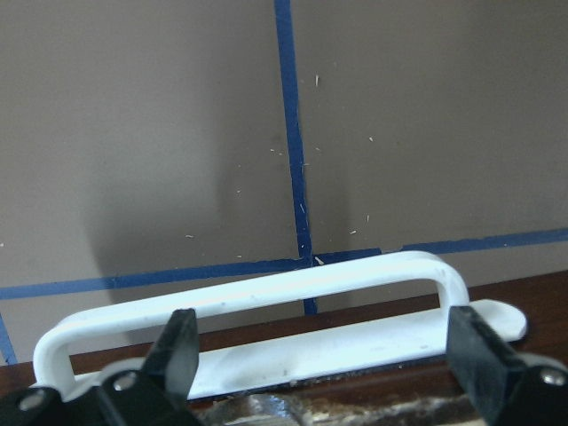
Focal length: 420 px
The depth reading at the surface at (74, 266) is 30 centimetres.
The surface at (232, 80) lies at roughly 27 centimetres from the camera.
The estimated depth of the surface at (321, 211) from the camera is 29 centimetres.
